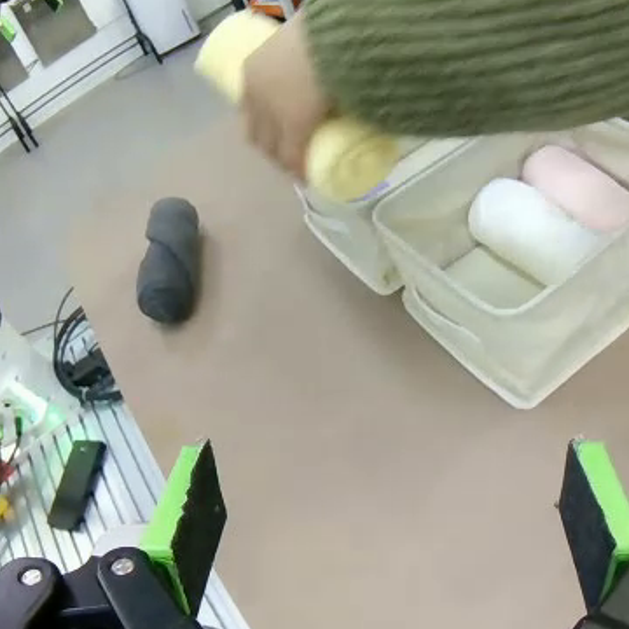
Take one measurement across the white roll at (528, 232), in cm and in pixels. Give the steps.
Real size: about 8.0 cm
Edges: (509, 261), (550, 202)
Size in pixels = sqrt((550 - 509)^2 + (261 - 202)^2) = 72 px
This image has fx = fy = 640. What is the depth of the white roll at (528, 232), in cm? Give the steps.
Depth = focal length * real size / size in pixels = 640 * 8.0 / 72 = 71.1 cm
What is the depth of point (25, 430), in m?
0.938
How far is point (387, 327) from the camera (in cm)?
72.6
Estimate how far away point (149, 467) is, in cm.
86.1
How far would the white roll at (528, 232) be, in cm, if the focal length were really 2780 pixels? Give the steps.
Depth = focal length * real size / size in pixels = 2780 * 8.0 / 72 = 308.9 cm
